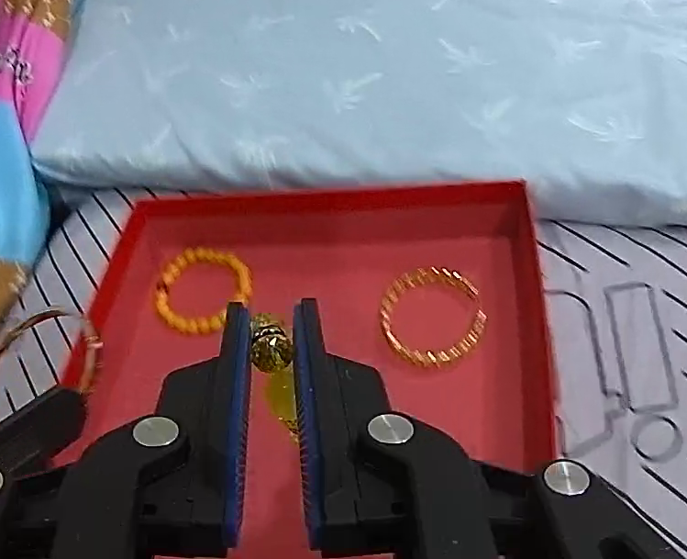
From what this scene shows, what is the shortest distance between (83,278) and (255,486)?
20.1 centimetres

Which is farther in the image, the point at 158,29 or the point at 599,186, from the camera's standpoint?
the point at 158,29

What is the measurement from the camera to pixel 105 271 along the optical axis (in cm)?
30.9

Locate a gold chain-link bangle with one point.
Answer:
(434, 318)

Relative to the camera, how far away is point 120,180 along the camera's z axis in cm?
40.3

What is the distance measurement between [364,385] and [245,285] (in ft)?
0.836

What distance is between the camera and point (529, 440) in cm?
25.9

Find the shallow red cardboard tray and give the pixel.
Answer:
(531, 299)

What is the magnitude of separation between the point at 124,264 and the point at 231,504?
0.284 m

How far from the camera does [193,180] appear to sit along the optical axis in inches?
14.85

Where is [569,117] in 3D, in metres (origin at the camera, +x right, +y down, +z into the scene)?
(0.148, -0.098, 0.337)

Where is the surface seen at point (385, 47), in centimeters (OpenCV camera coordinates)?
(3.5, -17.5, 40.9)

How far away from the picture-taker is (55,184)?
1.413 feet

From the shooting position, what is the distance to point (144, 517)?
0.068 meters

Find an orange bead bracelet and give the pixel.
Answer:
(203,290)

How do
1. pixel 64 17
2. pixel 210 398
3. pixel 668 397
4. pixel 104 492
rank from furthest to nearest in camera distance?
pixel 64 17 > pixel 668 397 > pixel 210 398 > pixel 104 492

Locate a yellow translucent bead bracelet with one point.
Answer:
(273, 354)

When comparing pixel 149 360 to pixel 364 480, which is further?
pixel 149 360

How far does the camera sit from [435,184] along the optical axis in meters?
0.306

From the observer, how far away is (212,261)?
36.1cm

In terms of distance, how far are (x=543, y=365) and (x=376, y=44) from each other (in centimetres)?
28.4
